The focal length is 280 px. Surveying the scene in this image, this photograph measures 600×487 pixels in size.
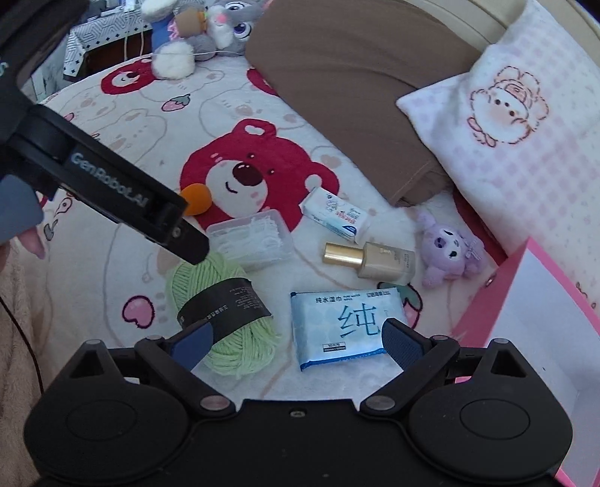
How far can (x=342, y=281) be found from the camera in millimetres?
322

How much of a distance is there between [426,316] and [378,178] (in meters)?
0.213

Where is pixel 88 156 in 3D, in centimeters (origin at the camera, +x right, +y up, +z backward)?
(-7.7, 3.9, -7.7)

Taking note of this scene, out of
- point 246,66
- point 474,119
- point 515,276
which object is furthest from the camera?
point 246,66

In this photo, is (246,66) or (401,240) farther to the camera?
(246,66)

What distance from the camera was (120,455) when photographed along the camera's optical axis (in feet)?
0.116

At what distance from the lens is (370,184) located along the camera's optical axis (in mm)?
407

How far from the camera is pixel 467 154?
0.992ft

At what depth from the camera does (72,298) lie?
25.0 cm

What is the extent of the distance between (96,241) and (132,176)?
280mm

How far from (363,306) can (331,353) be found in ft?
0.208

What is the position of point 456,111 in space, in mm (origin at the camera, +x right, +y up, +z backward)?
(219, 204, -298)

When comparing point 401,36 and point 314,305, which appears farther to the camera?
point 401,36

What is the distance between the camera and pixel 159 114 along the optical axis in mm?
472

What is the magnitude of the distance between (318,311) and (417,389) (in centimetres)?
22.2

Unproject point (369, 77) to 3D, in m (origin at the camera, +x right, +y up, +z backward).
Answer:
(0.121, 0.306, -0.385)

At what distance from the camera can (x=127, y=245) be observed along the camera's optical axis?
0.994ft

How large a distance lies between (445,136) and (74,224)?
1.742 feet

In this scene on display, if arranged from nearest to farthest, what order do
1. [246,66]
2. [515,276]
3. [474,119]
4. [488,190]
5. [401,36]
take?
[515,276], [474,119], [488,190], [401,36], [246,66]

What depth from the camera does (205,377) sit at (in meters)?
0.240

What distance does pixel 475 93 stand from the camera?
273 millimetres

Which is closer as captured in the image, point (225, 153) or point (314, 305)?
point (314, 305)

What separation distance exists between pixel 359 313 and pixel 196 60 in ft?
2.563
